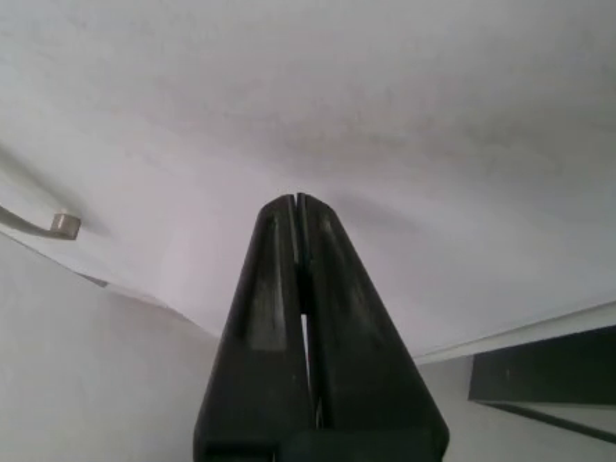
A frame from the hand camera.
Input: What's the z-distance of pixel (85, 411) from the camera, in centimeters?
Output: Around 84.8 cm.
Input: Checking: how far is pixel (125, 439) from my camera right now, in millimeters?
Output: Around 837 mm.
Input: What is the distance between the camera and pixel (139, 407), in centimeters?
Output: That's 85.5 cm.
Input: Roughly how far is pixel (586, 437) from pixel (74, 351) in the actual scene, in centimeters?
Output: I get 95.8 cm.
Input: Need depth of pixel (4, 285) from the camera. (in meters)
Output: I'd say 0.894 m.
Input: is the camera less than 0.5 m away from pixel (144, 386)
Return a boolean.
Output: False
